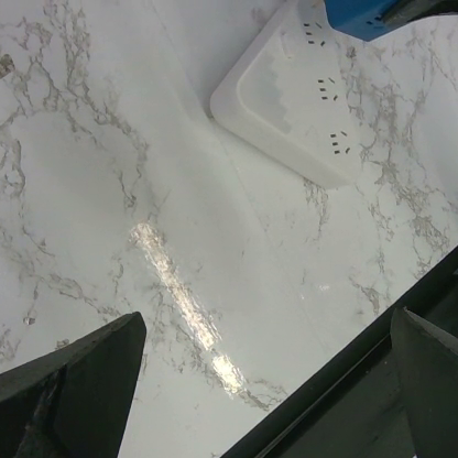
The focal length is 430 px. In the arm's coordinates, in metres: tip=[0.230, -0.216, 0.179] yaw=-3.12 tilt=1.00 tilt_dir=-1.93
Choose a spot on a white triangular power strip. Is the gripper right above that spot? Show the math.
White triangular power strip: at (280, 99)
Where the gripper would land: (144, 298)
Gap right in the image ≈ 0.080 m
Gap up in the image ≈ 0.137 m
Image right, in the arm's axes = (cos(yaw), sin(yaw)) = (cos(-3.12), sin(-3.12)) = (-1.000, -0.022)
Image up, in the arm's axes = (-sin(yaw), cos(yaw)) = (0.022, -1.000)
Move = gap right · image right + gap up · image up = 0.080 · (-1.000, -0.022) + 0.137 · (0.022, -1.000) = (-0.077, -0.139) m
New position = tip + move = (0.230, -0.216) + (-0.077, -0.139) = (0.153, -0.355) m
Distance to move = √((-0.077)² + (-0.139)²) = 0.159 m
Lined up (within 0.02 m)? 0.159 ≥ 0.02, so no
